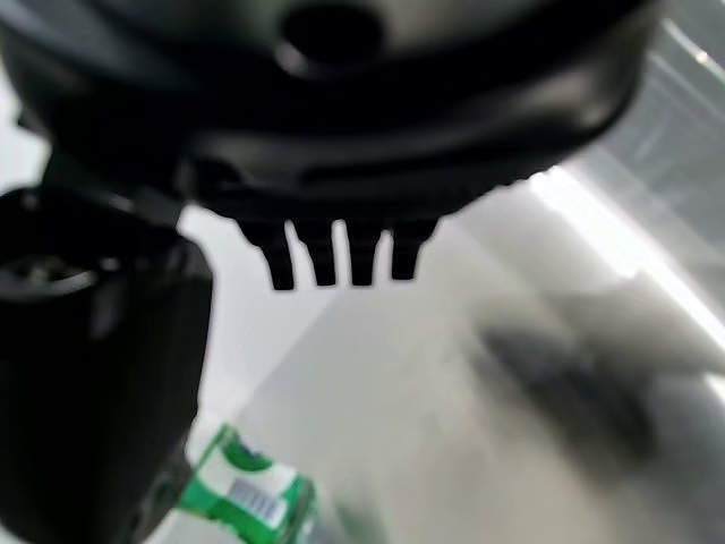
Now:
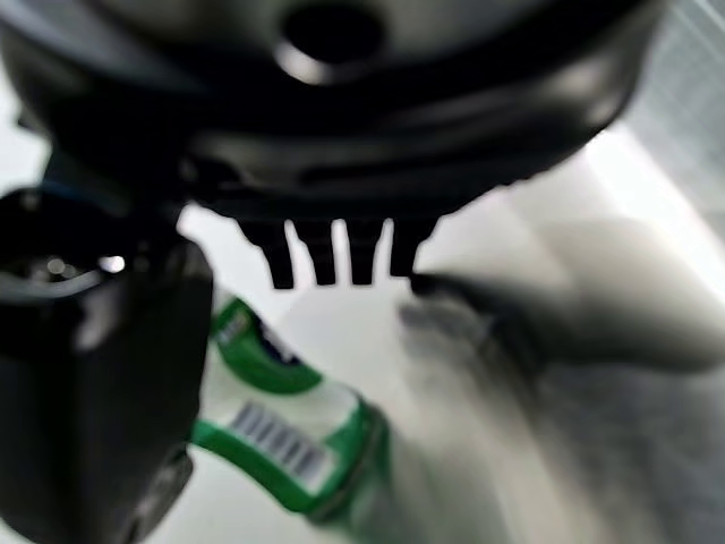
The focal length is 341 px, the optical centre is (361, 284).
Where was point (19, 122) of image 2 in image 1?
on the gripper
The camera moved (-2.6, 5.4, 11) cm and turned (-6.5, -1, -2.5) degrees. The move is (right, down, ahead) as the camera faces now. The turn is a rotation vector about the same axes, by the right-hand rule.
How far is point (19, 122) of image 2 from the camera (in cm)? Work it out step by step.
Same point in image 1: it moves with the camera, so can't triangulate
Estimated depth ≈ 5.6 cm
